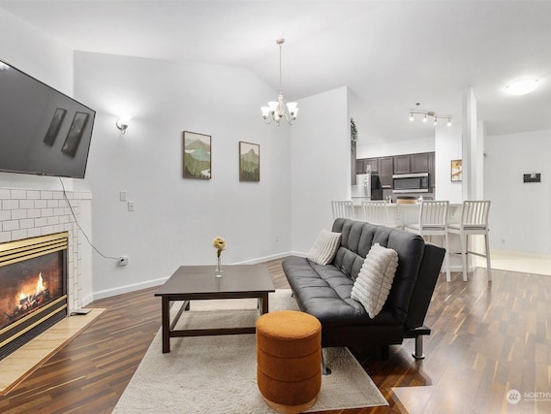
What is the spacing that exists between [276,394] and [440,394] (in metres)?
0.95

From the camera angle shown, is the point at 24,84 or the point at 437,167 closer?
the point at 24,84

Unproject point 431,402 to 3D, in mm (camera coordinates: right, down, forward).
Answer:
(846, 1065, 1657)

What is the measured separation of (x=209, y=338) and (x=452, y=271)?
13.0 ft

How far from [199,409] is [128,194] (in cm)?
271

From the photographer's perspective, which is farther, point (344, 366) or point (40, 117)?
point (40, 117)

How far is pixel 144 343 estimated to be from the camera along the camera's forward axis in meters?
2.31

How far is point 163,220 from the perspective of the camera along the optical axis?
389 cm

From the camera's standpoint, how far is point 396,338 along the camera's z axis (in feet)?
6.39

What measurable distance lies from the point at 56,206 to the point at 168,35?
2.14 metres

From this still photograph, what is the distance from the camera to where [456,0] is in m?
3.02

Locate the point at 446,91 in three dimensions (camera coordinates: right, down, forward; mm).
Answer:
(2761, -1861, 4924)

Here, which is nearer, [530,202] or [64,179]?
[64,179]

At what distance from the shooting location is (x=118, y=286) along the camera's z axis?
348cm

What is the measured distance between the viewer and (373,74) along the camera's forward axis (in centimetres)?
455

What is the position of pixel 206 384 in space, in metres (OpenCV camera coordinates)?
(-0.41, 1.05, 1.77)

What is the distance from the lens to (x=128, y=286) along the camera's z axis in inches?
140

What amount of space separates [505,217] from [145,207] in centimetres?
755

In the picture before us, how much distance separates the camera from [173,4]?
9.17ft

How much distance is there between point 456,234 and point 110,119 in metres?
4.88

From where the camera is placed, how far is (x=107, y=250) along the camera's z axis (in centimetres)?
340

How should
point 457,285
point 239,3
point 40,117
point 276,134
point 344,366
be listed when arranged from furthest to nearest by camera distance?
point 276,134 → point 457,285 → point 239,3 → point 40,117 → point 344,366

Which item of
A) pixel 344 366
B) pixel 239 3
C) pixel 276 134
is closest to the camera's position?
pixel 344 366
